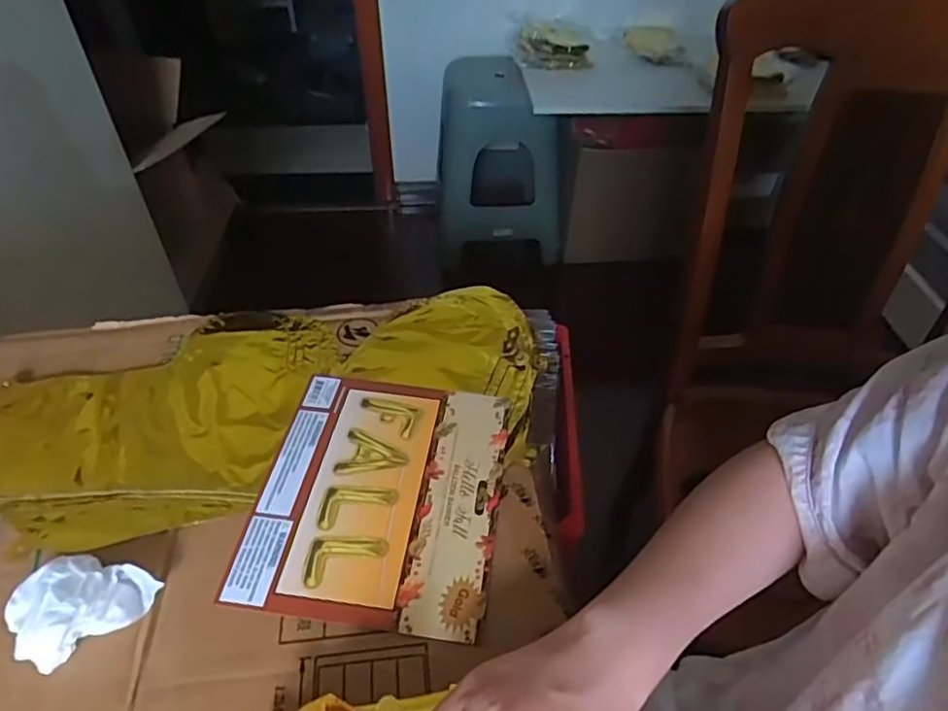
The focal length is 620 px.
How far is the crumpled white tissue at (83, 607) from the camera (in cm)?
36.4
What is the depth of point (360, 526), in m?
0.428
